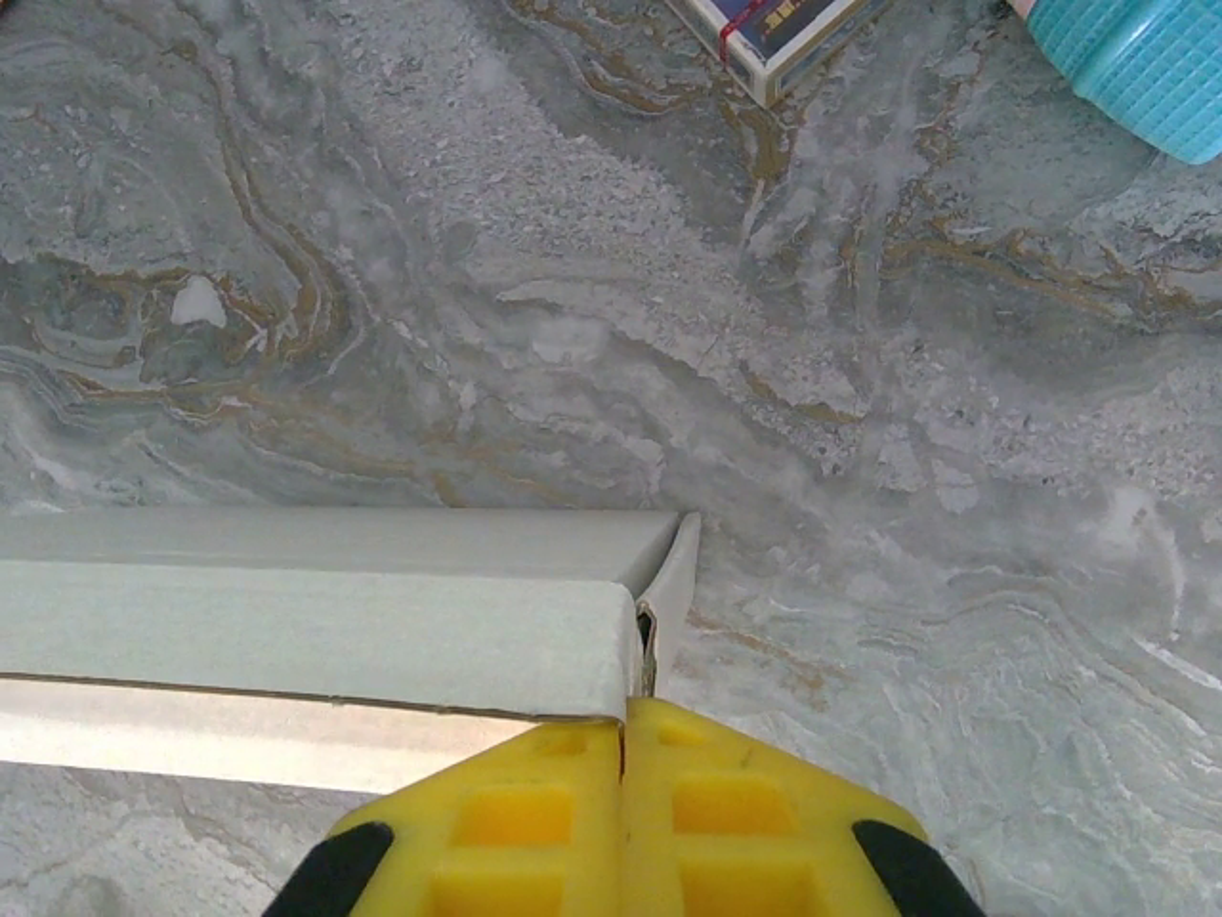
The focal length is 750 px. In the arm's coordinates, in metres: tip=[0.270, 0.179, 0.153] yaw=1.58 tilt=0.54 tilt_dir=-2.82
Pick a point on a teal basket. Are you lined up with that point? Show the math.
Teal basket: at (1142, 58)
Going straight down, the gripper lands at: (701, 605)
Gap right in the picture ≈ 0.113 m
Gap up in the picture ≈ 0.137 m
Picture right, in the arm's axes = (cos(yaw), sin(yaw)) = (cos(1.58), sin(1.58)) = (-0.009, 1.000)
Picture up, in the arm's axes = (-sin(yaw), cos(yaw)) = (-1.000, -0.009)
Move = gap right · picture right + gap up · picture up = 0.113 · (-0.009, 1.000) + 0.137 · (-1.000, -0.009) = (-0.138, 0.112) m
Goal = tip + move = (0.270, 0.179) + (-0.138, 0.112) = (0.132, 0.291) m
Distance to move = √((-0.138)² + 0.112²) = 0.178 m
Lined up (within 0.02 m)? 0.178 ≥ 0.02, so no
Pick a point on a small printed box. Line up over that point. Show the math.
Small printed box: at (770, 42)
Going straight down, the gripper lands at: (701, 605)
Gap right in the picture ≈ 0.025 m
Gap up in the picture ≈ 0.161 m
Picture right, in the arm's axes = (cos(yaw), sin(yaw)) = (cos(1.58), sin(1.58)) = (-0.009, 1.000)
Picture up, in the arm's axes = (-sin(yaw), cos(yaw)) = (-1.000, -0.009)
Move = gap right · picture right + gap up · picture up = 0.025 · (-0.009, 1.000) + 0.161 · (-1.000, -0.009) = (-0.161, 0.024) m
Goal = tip + move = (0.270, 0.179) + (-0.161, 0.024) = (0.109, 0.203) m
Distance to move = √((-0.161)² + 0.024²) = 0.163 m
Already lined up (within 0.02 m)? 0.163 ≥ 0.02, so no
